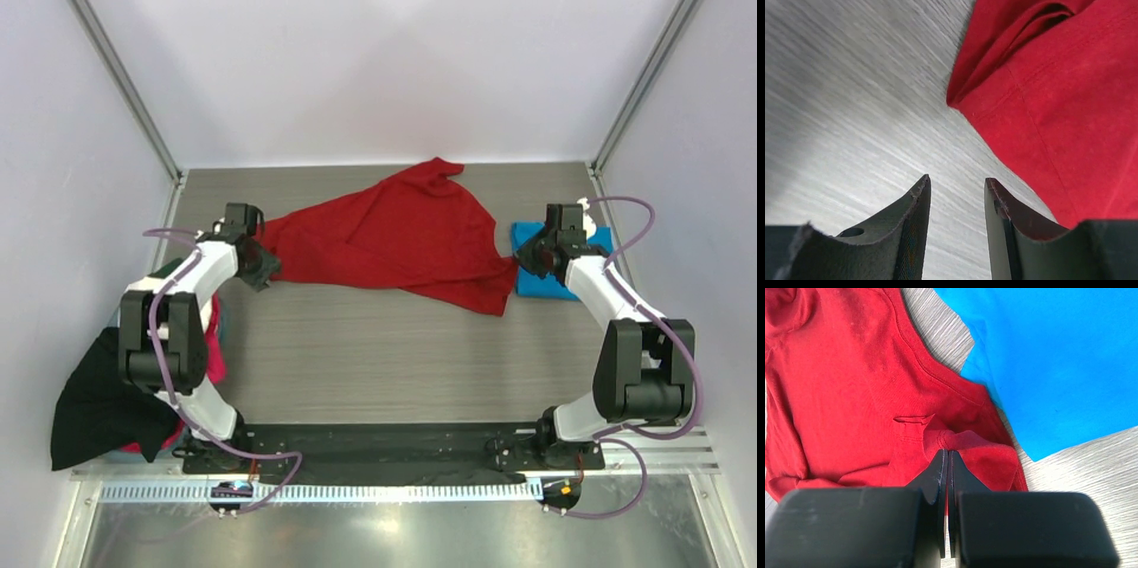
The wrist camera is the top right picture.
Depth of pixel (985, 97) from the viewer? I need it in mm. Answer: 180 millimeters or so.
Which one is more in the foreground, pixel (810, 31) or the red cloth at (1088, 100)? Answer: Going with pixel (810, 31).
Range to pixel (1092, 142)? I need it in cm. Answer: Depth: 20.9 centimeters.
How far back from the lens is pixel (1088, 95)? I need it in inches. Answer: That's 7.6 inches.
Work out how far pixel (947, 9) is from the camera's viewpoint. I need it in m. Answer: That's 0.154 meters.
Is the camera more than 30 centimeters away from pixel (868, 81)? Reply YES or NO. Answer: NO
